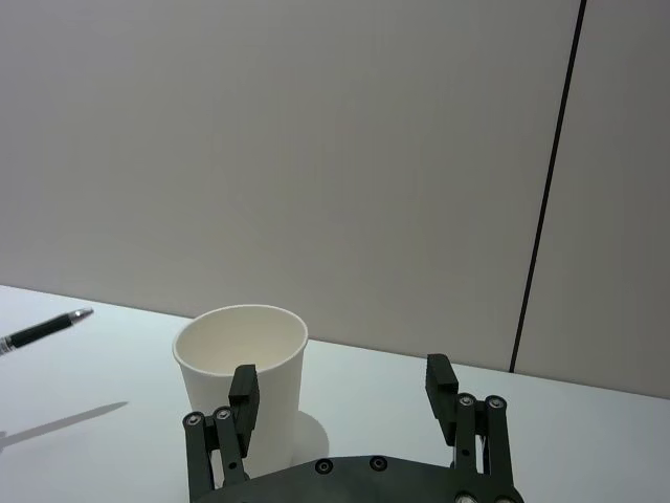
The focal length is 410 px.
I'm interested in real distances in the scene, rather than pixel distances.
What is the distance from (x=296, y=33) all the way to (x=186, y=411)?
349mm

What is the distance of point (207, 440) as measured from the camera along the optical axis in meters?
0.129

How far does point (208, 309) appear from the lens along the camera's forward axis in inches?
19.96

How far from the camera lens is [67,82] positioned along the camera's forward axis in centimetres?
44.6

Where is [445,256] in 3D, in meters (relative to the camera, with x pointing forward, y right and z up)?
(0.397, 0.108, -0.004)

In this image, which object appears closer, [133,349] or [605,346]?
[605,346]

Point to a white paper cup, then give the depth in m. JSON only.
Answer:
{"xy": [274, 403], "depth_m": 0.259}

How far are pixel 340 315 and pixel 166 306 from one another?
0.762 feet

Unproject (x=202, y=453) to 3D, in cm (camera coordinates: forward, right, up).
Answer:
(12.0, -3.9, -5.9)

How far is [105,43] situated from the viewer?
16.43 inches

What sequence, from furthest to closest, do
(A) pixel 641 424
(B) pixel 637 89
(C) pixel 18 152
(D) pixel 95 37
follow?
(C) pixel 18 152 > (D) pixel 95 37 > (A) pixel 641 424 > (B) pixel 637 89

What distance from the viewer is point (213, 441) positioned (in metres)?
0.132

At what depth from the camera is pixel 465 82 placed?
0.336 metres

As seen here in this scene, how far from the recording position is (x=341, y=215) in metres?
0.413

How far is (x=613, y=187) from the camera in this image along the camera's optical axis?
0.331m

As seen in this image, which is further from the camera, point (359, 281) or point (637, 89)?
point (359, 281)

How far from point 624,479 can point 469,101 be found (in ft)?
1.048

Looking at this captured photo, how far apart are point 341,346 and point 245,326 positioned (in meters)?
0.180
